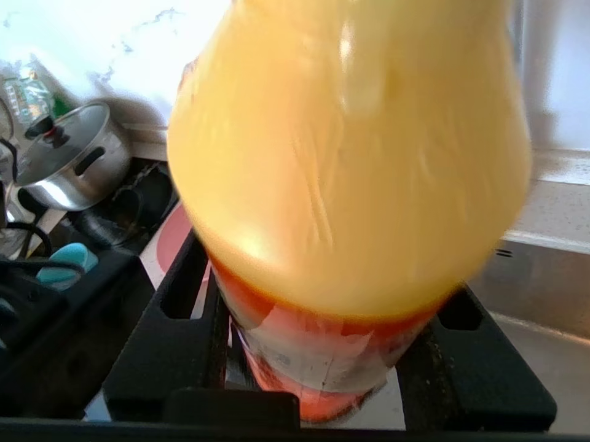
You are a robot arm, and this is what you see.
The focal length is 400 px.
Compare the depth of pixel <587, 64> and the lid at <71, 157>. Which is farther?
=> the lid at <71, 157>
What depth does the camera see pixel <125, 179> at?
=> roughly 87.5 centimeters
camera to pixel <130, 18> distance pls
=> roughly 63.7 centimeters
How far off is pixel <162, 151> from whoever took this picture?
=> roughly 89.4 centimeters
From this vantage point, how far off is pixel <558, 370>?
=> roughly 56.4 centimeters
